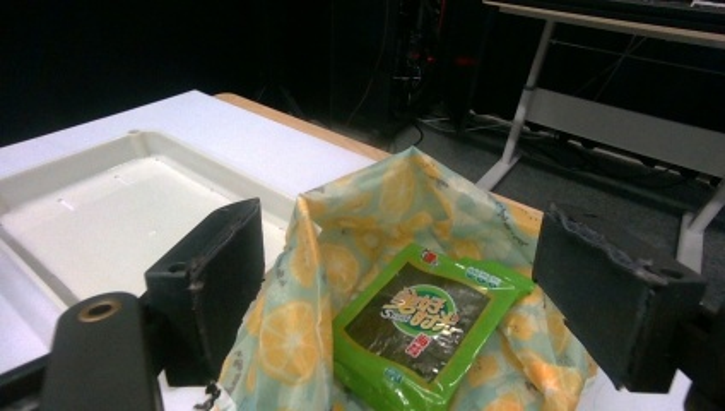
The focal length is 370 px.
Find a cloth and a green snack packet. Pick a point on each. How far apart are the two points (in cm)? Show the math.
Cloth: pixel (400, 202), depth ≈ 30.5 cm
Green snack packet: pixel (414, 329), depth ≈ 28.0 cm
Offset across the image ≈ 9.6 cm
Depth offset = 30.5 - 28.0 = 2.5 cm
Straight-line distance = sqrt(offset across the image^2 + depth offset^2) = sqrt(9.6^2 + 2.5^2) = 9.9 cm
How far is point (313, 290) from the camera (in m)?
0.223
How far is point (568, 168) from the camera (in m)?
1.795
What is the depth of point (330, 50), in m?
1.564
